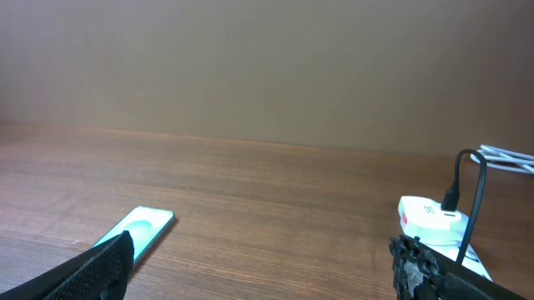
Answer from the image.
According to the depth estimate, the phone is 379 millimetres from the camera.
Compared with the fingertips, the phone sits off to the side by 166 millimetres left.
